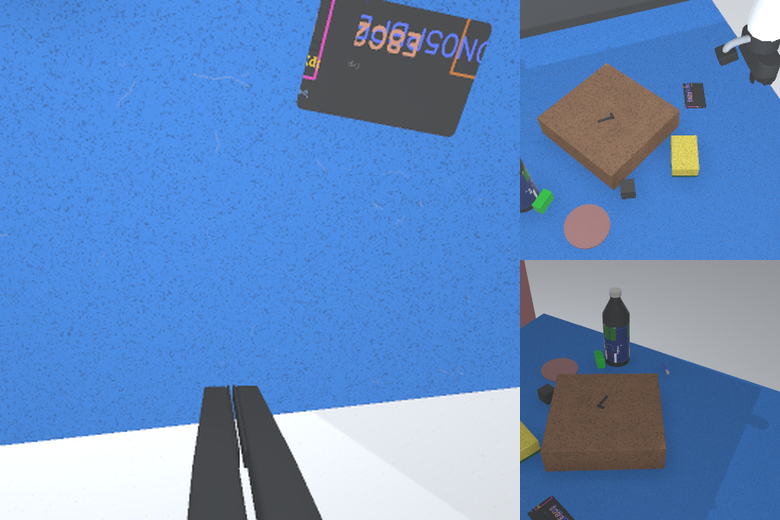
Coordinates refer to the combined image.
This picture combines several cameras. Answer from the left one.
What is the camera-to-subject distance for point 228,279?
0.806ft

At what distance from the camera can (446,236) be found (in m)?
0.260

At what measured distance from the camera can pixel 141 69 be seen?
201 millimetres

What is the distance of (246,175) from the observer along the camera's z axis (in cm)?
22.8

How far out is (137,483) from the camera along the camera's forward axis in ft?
4.601

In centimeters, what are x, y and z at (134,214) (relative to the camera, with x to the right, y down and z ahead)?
(-6.9, -2.5, 22.3)

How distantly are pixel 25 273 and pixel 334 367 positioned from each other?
0.197m

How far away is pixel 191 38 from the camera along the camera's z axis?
0.660ft

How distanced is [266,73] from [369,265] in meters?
0.122

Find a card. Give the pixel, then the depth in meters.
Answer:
[391, 64], 0.222 meters

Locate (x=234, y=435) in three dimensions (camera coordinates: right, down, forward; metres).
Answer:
(-0.006, 0.041, 0.099)

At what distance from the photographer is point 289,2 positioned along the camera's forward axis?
20.5cm

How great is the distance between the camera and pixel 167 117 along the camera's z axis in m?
0.211
